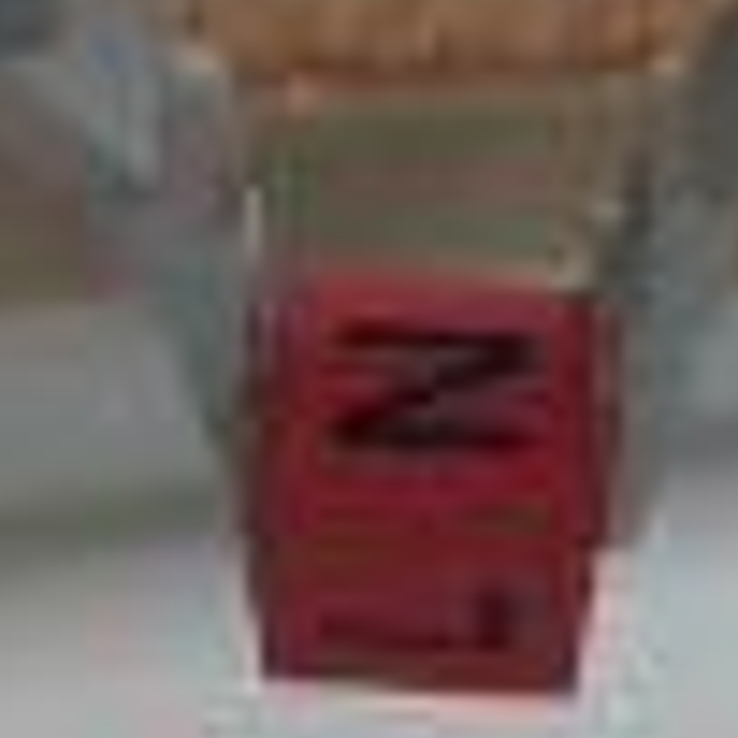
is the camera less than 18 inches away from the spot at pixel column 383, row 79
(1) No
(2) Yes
2
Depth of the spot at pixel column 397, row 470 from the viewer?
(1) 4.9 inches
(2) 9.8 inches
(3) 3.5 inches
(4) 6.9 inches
4
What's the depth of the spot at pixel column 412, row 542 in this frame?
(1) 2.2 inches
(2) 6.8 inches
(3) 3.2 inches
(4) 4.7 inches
2
